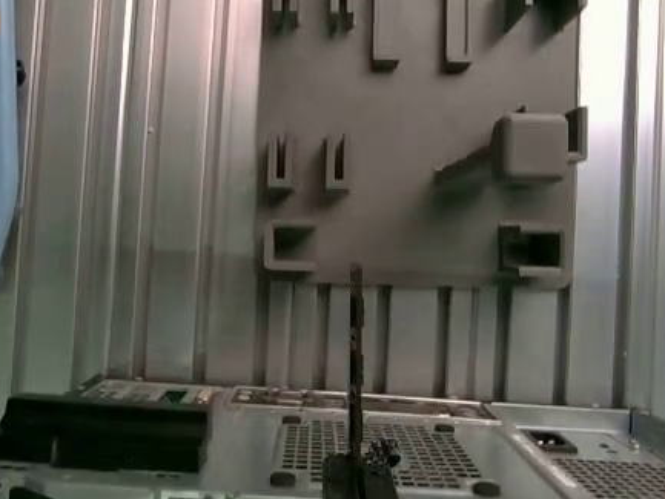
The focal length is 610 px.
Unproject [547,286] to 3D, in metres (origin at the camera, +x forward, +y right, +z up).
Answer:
(0.403, 0.141, -0.024)

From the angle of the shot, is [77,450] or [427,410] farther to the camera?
[427,410]

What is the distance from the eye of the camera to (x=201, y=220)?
15.77 inches

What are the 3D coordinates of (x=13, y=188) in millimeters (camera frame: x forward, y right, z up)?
(359, -193, 37)

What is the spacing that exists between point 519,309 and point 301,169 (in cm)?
17.1

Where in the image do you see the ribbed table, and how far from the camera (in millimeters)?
(137, 158), 399 millimeters

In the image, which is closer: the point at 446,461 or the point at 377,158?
the point at 446,461

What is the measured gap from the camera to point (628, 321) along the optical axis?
0.410m

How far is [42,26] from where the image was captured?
398mm

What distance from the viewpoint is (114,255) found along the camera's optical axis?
0.399m

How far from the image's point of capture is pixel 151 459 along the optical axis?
248 millimetres

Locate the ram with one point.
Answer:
(354, 343)

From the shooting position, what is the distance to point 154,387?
378 mm

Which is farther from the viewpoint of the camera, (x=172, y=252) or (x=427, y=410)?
(x=172, y=252)

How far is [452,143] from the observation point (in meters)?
0.398

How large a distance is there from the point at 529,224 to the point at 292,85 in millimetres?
173

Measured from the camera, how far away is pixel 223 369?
0.402 m

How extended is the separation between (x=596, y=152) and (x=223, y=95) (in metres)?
0.252

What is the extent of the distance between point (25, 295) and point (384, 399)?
0.246m
